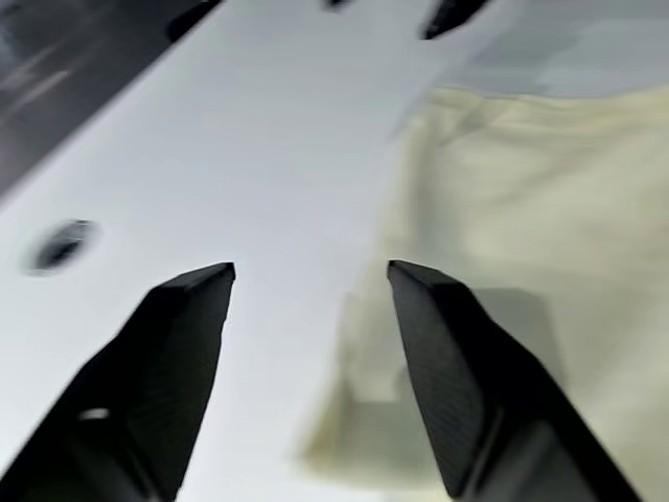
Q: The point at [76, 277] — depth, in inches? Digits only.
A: 10.6
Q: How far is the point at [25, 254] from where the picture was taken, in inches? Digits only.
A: 12.2
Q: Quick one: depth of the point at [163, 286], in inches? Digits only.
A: 2.9
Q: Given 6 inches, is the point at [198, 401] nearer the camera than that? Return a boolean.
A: True
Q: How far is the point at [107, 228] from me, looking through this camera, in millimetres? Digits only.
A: 302
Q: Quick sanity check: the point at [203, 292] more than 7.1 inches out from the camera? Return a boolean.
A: False
